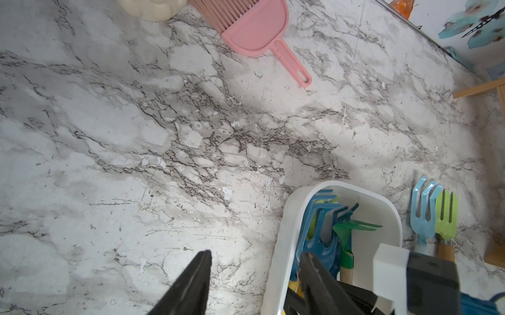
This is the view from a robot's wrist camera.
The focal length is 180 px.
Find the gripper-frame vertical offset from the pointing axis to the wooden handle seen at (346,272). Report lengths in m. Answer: Down by 0.16m.
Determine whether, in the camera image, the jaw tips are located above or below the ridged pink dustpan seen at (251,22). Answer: Below.
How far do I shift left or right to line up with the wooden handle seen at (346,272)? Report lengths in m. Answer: Right by 0.13m.
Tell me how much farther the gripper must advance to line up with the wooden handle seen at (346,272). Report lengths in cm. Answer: 9cm.
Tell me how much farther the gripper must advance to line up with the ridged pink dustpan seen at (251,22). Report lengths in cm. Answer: 25cm.
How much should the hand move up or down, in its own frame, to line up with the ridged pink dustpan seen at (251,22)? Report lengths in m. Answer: Up by 0.14m.
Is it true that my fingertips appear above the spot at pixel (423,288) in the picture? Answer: Yes.
